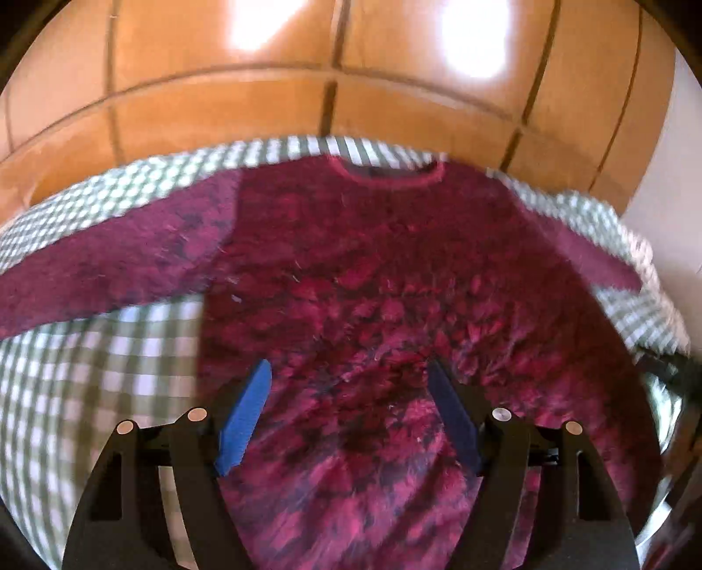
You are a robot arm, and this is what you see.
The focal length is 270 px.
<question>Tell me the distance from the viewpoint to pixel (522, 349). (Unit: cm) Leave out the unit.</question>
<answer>17.3</answer>
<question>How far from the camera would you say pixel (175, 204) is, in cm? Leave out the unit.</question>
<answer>22.6</answer>
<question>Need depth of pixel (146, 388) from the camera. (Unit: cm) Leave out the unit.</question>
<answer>13.3</answer>
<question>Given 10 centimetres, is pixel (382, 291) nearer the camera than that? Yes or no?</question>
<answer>No</answer>
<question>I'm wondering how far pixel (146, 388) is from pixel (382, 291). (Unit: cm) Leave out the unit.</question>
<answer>17.9</answer>
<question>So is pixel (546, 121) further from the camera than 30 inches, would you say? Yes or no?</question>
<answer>No</answer>
